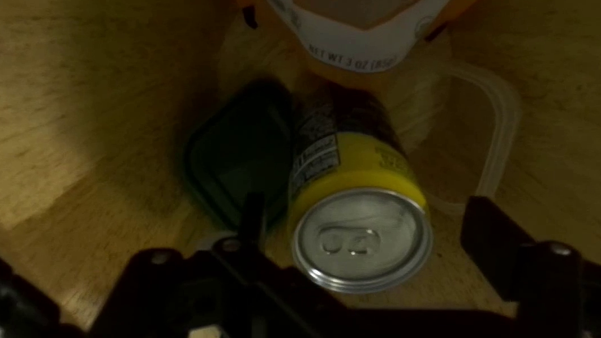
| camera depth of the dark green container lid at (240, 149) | 0.252 m. |
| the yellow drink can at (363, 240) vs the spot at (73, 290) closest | The yellow drink can at (363, 240). |
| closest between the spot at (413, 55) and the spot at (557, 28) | The spot at (557, 28). |
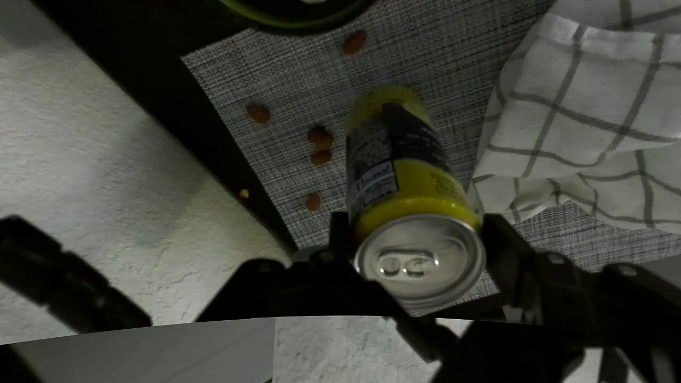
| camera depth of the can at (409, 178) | 0.153 m. |
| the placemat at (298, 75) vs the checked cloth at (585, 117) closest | The checked cloth. |
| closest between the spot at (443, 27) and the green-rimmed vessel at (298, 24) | The green-rimmed vessel at (298, 24). |
